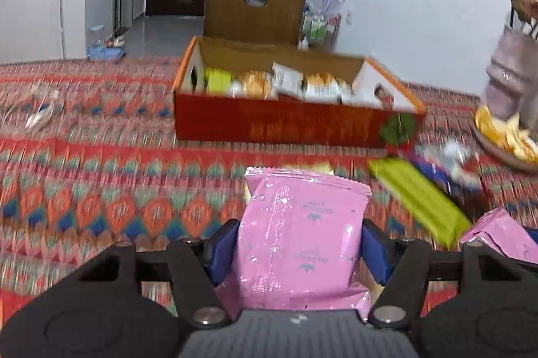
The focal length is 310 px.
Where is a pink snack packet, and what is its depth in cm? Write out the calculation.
Location: (303, 230)
Edges: (237, 236), (360, 245)
Size in pixels = sqrt((360 - 237)^2 + (245 - 236)^2) = 123 px
Physical size: about 5.3 cm
Depth = focal length * physical size / size in pixels = 310 * 5.3 / 123 = 13.4 cm
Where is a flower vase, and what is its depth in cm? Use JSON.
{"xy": [513, 82], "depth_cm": 59.3}
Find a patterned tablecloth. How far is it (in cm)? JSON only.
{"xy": [97, 185], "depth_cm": 25.6}
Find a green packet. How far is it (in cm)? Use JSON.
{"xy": [418, 197], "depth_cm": 31.1}
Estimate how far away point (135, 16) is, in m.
3.528
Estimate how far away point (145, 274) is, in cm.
8.5
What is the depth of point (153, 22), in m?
3.616
